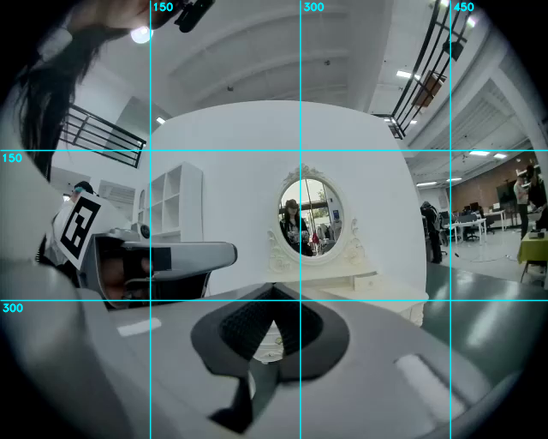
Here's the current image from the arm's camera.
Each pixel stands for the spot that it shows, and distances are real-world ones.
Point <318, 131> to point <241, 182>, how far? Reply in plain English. About 77.6 cm apart.
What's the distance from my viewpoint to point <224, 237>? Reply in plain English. The camera is 104.2 cm from point <224, 237>.
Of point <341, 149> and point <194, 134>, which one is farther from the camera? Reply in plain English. That's point <194, 134>.
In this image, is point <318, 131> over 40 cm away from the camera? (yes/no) Yes.
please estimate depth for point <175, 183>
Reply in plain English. Roughly 109.5 cm from the viewpoint.
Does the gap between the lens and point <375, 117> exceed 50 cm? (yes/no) Yes.
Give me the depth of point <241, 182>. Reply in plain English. Approximately 105.3 cm.
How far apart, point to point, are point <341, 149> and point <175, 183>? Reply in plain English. About 153.4 cm.
